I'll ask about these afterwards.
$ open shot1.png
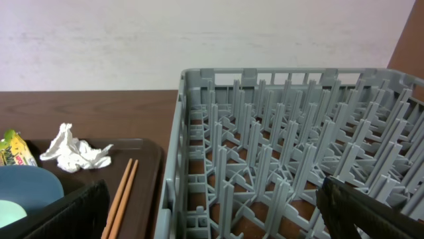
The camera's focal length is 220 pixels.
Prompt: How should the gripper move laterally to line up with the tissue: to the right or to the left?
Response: left

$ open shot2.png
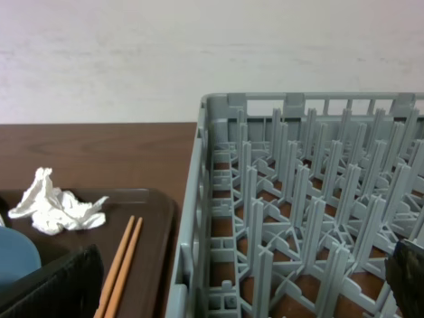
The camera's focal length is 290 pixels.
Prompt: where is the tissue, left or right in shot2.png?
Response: left

